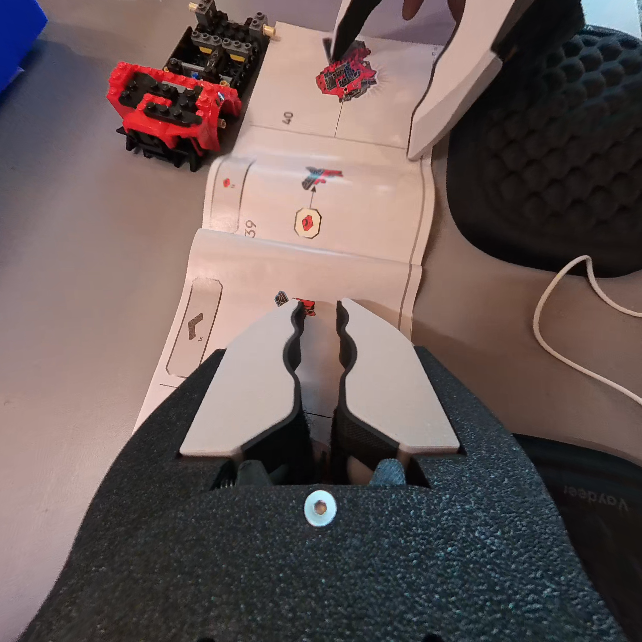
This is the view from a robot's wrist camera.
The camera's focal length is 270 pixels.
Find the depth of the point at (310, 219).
About 0.161 meters.

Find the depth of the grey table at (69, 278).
About 0.154 meters.

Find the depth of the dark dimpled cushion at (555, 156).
About 0.152 meters.

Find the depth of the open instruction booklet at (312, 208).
About 0.163 meters.

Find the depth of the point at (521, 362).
About 0.140 meters.

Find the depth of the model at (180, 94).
About 0.162 meters.

